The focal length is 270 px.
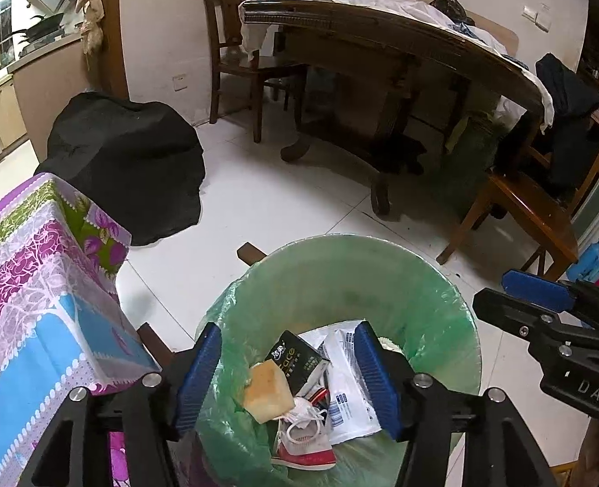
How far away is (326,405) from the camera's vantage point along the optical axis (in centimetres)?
23.2

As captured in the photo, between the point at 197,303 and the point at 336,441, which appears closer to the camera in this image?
the point at 336,441

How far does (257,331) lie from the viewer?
0.248m

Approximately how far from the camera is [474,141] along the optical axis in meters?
1.059

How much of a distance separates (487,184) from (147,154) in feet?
3.937

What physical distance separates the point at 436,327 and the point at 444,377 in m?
0.056

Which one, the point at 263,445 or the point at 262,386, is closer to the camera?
the point at 263,445

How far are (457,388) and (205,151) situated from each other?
1387mm

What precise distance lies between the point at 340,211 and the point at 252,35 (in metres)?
0.777

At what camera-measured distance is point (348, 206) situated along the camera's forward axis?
1077mm

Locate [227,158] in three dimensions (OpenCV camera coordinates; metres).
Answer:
(-0.350, -0.420, 1.243)

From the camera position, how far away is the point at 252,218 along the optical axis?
3.216 ft

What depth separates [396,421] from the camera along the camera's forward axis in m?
0.061

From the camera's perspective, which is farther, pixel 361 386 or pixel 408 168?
pixel 408 168

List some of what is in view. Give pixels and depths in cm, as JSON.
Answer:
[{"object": "yellow sponge", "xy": [268, 391], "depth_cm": 20.5}, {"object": "big wooden table", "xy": [399, 46], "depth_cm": 42.6}, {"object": "green bag", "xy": [429, 292], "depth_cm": 25.9}, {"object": "black cover", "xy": [127, 164], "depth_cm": 82.2}]

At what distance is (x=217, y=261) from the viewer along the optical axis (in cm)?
83.5

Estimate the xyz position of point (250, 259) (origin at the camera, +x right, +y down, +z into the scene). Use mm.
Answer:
(-103, 34, 567)

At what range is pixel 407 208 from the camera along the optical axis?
1115 mm
